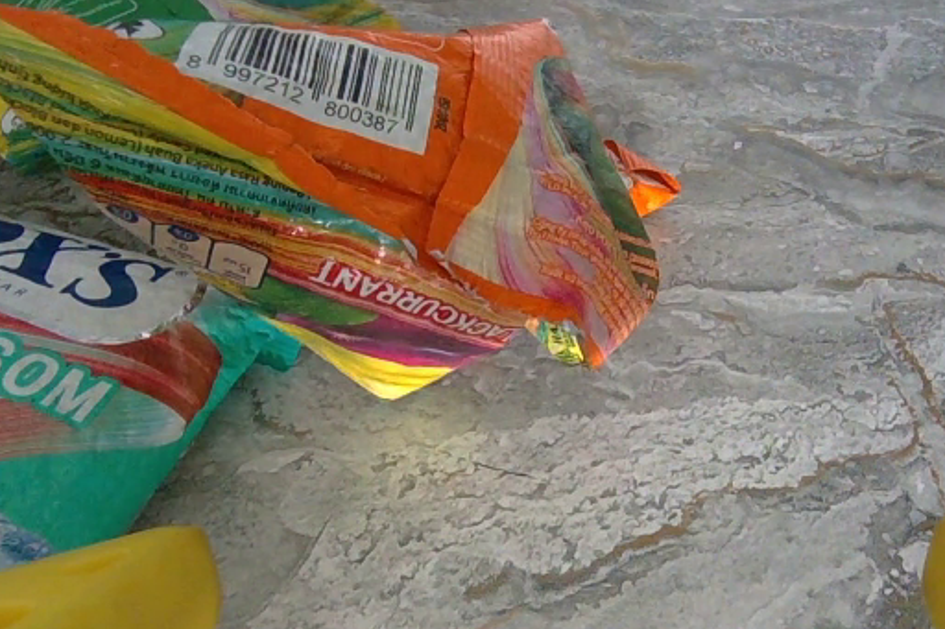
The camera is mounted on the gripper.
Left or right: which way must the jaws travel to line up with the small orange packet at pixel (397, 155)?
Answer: left
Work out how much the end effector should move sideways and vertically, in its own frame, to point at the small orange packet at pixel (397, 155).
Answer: left by 2.6 centimetres, up by 4.3 centimetres
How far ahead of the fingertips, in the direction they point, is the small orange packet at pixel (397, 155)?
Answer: 3.8 centimetres
